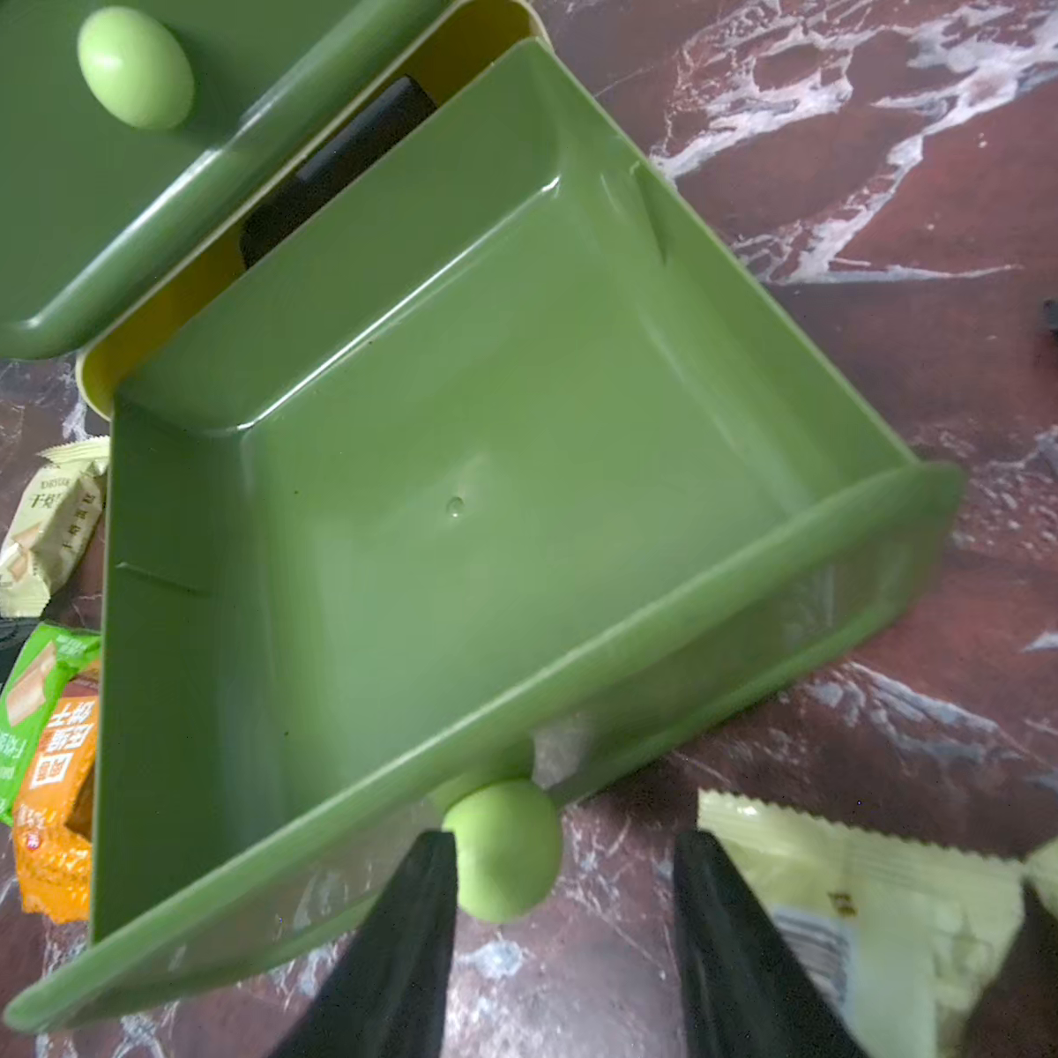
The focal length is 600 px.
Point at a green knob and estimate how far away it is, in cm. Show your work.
Position in the image: (137, 68)
Endpoints: (90, 91), (180, 46)
Size in pixels = √((180 - 90)² + (91 - 46)²) = 101 px
True size ≈ 2.4 cm
Depth = focal length · true size / size in pixels = 600 · 2.4 / 101 = 14.3 cm
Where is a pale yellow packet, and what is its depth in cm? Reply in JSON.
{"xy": [895, 916], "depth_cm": 10.3}
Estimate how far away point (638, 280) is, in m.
0.194
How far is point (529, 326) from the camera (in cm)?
21.0
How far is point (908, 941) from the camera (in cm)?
10.0
